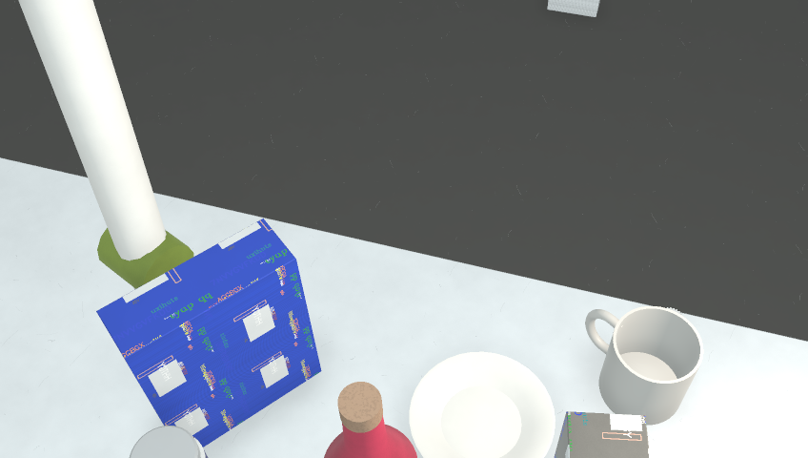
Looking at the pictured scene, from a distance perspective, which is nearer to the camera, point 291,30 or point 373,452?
point 373,452

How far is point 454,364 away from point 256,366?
21.0 cm

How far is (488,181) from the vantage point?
2.066 metres

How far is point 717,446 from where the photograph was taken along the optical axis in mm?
865

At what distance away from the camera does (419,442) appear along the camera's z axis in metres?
0.858

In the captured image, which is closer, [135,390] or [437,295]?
[135,390]

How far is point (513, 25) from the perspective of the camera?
2416 millimetres

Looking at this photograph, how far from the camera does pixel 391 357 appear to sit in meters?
0.939

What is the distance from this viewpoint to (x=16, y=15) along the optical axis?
8.240 feet

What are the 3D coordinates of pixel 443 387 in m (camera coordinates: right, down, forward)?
(0.042, 0.168, 0.903)

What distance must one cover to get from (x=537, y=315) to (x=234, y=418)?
350 millimetres

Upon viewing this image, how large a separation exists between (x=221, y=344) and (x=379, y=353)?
8.52 inches

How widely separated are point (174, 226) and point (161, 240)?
11.01 inches

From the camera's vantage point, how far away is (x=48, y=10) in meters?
0.576

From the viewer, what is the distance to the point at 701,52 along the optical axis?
2324mm

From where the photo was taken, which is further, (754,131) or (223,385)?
(754,131)

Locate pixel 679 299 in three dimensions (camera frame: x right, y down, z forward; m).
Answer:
(0.596, 0.151, 1.847)
